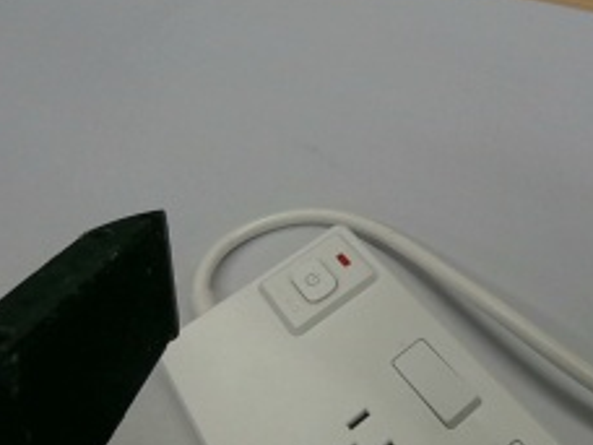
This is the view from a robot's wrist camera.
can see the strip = Y
